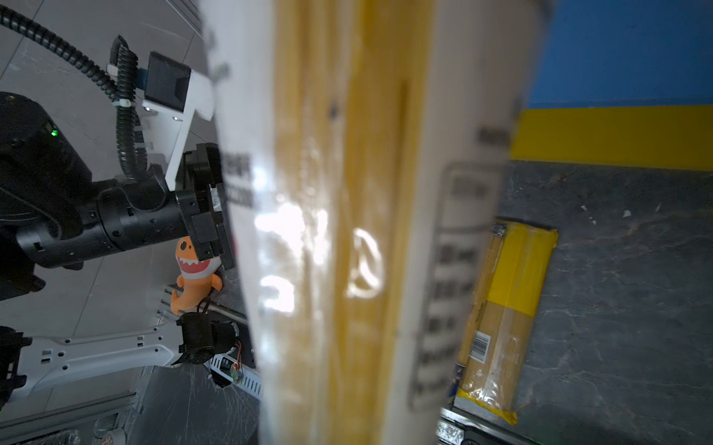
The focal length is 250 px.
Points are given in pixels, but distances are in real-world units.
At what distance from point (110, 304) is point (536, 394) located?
92.4 cm

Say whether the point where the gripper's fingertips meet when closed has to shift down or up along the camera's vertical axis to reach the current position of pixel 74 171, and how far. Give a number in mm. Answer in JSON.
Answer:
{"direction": "up", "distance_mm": 84}

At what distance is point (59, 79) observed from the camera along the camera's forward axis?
53.6cm

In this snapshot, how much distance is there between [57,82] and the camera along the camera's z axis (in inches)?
21.01

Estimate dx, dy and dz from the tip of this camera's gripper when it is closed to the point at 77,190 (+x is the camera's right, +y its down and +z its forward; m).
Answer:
(-0.190, -0.073, 0.086)

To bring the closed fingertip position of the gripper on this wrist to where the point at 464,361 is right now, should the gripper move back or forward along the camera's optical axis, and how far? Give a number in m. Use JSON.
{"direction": "forward", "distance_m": 0.277}

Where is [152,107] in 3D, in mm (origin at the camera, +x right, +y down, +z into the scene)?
(-138, -79, 182)

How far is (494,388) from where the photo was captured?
34.8cm

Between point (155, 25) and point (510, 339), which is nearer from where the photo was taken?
point (510, 339)

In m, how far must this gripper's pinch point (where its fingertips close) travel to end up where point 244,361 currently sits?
0.57

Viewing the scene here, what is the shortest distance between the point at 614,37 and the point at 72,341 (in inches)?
32.04

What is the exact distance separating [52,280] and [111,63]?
2.155 ft

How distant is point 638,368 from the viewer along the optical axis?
31.9 centimetres

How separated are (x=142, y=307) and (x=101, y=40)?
25.23 inches

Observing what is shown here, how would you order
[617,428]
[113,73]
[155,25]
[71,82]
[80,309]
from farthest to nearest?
[155,25]
[80,309]
[71,82]
[617,428]
[113,73]

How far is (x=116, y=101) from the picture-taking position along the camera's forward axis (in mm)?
172

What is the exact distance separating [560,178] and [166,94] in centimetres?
53.7

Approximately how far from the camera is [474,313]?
0.38 metres

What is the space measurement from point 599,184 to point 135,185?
595 millimetres

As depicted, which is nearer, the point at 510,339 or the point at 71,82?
the point at 510,339

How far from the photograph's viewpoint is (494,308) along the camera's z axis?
375 millimetres

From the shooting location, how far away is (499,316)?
14.50 inches

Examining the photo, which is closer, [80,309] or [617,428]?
[617,428]

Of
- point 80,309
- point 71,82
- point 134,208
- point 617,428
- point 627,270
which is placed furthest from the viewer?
point 80,309

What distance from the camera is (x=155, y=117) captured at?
7.62 inches

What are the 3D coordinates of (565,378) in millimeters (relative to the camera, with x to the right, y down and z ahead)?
(310, 202, 344)

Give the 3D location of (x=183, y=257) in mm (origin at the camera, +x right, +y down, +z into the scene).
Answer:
(-390, 81, 618)
